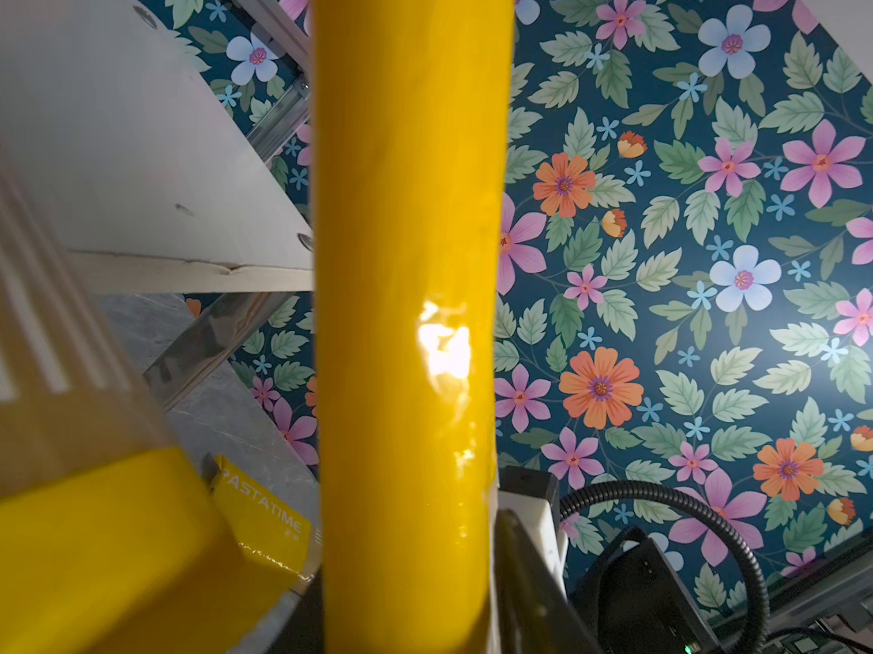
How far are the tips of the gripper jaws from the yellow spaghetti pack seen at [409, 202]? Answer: 7.9 centimeters from the fingertips.
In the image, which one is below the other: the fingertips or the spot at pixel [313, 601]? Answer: In the image, the spot at pixel [313, 601] is below the fingertips.
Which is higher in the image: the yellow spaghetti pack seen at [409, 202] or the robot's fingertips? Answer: In the image, the yellow spaghetti pack seen at [409, 202] appears higher than the robot's fingertips.
